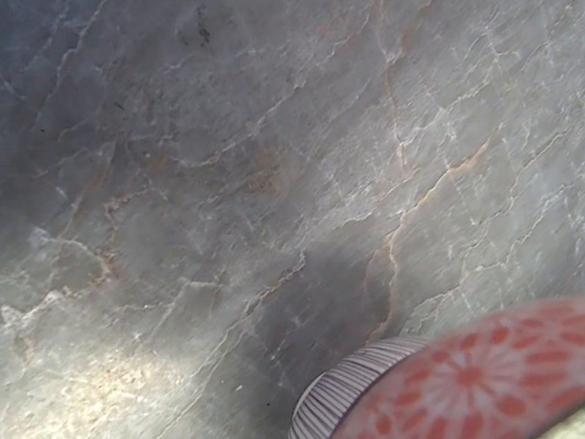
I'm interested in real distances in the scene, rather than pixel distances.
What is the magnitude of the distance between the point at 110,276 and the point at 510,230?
0.726 feet

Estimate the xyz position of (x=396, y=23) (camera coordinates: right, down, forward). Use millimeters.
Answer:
(44, -77, 215)

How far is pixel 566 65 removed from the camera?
282 mm

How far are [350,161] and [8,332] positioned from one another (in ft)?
0.475

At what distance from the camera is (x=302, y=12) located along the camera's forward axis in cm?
19.1

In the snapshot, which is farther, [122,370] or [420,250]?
[420,250]

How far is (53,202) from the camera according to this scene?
0.496 ft

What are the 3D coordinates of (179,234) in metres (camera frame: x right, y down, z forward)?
(-0.042, 0.006, 0.174)

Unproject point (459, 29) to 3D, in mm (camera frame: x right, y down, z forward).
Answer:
(78, -81, 235)

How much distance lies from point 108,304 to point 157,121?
6.2 centimetres

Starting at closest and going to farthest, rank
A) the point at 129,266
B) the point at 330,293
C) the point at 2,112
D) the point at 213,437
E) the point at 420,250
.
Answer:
the point at 2,112 → the point at 129,266 → the point at 213,437 → the point at 330,293 → the point at 420,250

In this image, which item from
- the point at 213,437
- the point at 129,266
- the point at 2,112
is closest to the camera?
the point at 2,112

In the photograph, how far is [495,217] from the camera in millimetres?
269

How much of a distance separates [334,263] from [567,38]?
0.185m

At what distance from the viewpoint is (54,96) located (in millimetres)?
149

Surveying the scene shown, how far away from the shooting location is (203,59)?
172mm

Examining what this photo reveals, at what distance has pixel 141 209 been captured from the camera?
0.166 metres

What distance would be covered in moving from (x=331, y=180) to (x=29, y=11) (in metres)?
0.120

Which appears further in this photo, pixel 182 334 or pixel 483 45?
pixel 483 45

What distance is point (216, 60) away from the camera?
175 mm

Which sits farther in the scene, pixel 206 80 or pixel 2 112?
pixel 206 80

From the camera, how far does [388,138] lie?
221 millimetres

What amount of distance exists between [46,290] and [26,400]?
3.6 centimetres
